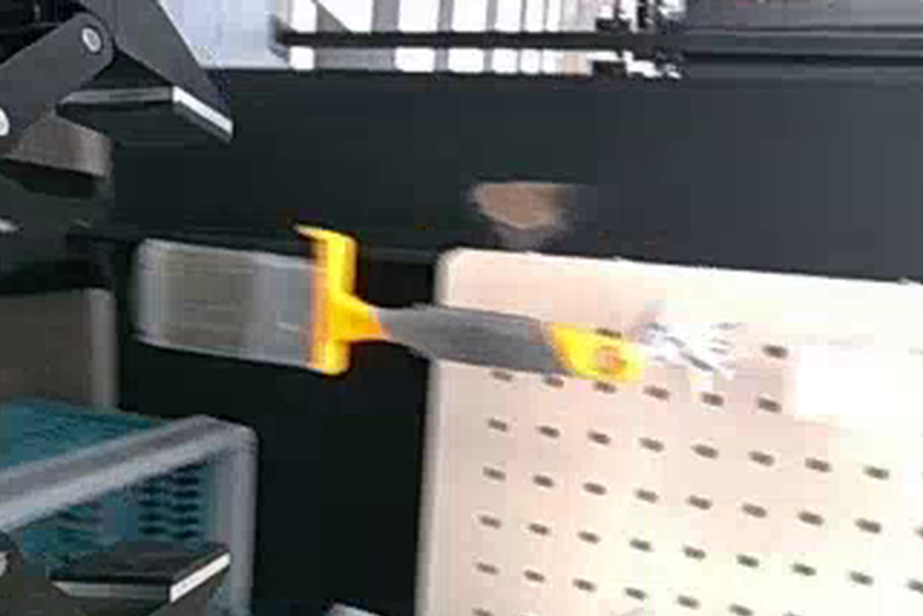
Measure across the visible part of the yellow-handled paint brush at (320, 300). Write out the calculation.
Actual span ≈ 24.2 cm
Edge pixels: (139, 271), (641, 352)
Span in pixels = √((641 - 139)² + (352 - 271)²) = 508 px
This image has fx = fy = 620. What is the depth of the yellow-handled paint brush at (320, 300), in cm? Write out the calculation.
Depth = focal length · actual span / span in pixels = 620 · 24.2 / 508 = 29.5 cm
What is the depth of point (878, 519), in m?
0.33
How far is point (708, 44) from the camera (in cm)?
197.2
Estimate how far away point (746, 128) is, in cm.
35.3
